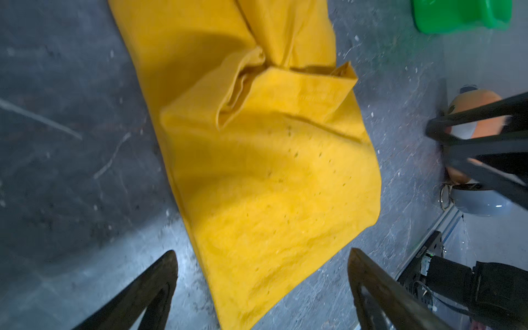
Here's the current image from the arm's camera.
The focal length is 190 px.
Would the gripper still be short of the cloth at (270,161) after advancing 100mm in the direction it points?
nope
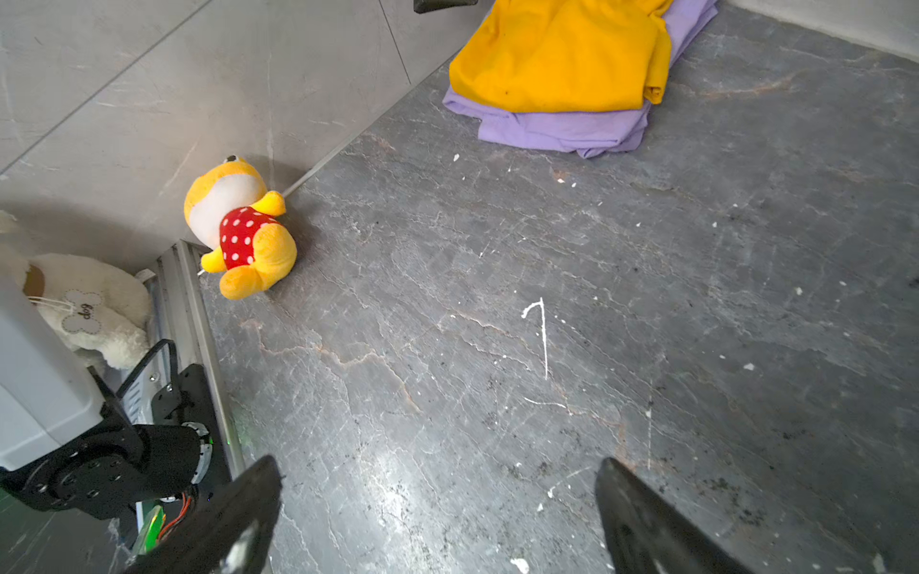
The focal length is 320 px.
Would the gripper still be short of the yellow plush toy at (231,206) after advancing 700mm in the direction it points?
nope
